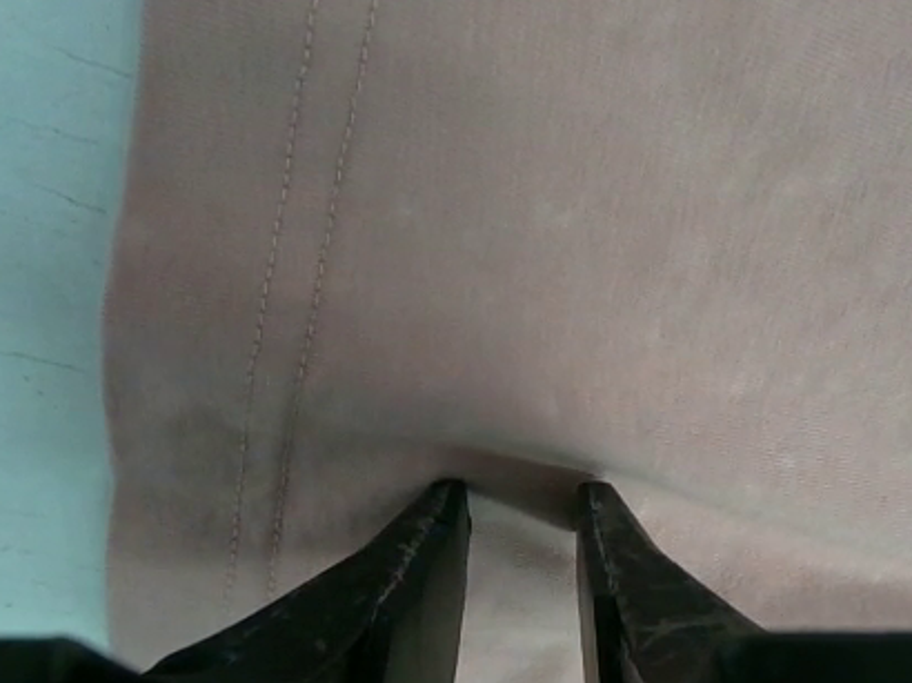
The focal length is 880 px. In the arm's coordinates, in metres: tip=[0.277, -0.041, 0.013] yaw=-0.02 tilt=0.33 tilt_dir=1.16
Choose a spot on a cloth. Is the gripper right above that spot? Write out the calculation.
Cloth: at (821, 205)
Where the gripper would land: (518, 497)
Gap right in the picture: about 0.044 m
Gap up in the picture: about 0.051 m
Picture right, in the arm's axes = (cos(yaw), sin(yaw)) = (cos(-0.02), sin(-0.02)) = (1.000, -0.020)
Picture up, in the arm's axes = (-sin(yaw), cos(yaw)) = (0.020, 1.000)
Move = gap right * picture right + gap up * picture up = 0.044 * (1.000, -0.020) + 0.051 * (0.020, 1.000) = (0.045, 0.050) m
Target = tip + move = (0.277, -0.041) + (0.045, 0.050) = (0.322, 0.009) m
Distance to move = sqrt(0.045^2 + 0.050^2) = 0.067 m
Lined up (within 0.02 m)? 0.067 >= 0.02, so no
